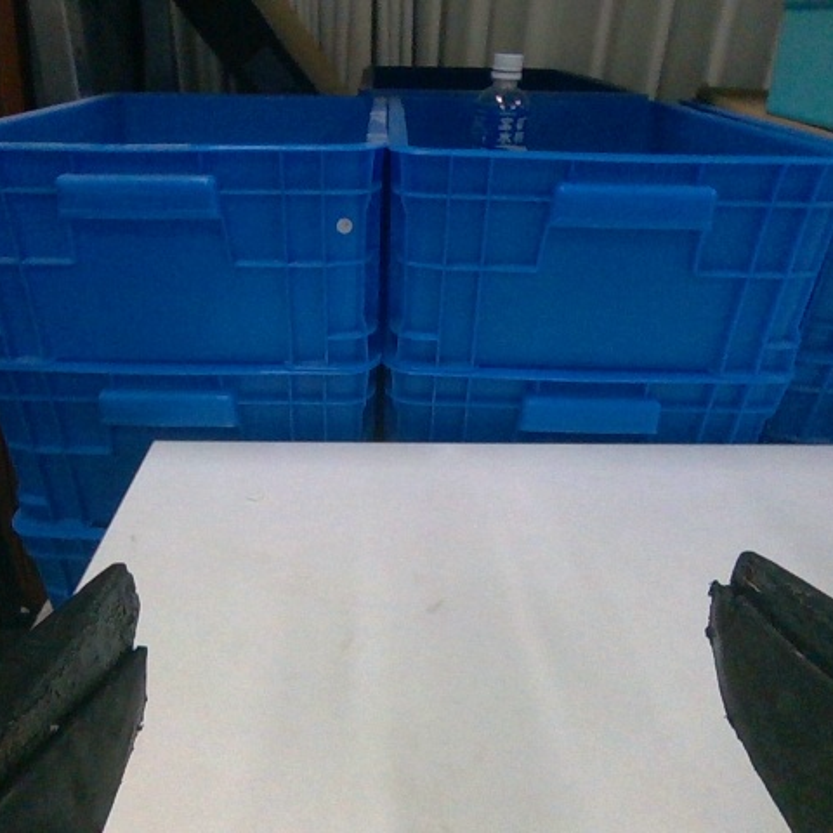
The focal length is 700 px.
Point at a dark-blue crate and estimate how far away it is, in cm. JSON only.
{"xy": [485, 406], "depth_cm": 54.5}
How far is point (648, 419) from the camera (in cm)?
53.3
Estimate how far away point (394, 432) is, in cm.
56.9
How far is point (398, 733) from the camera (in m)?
0.320
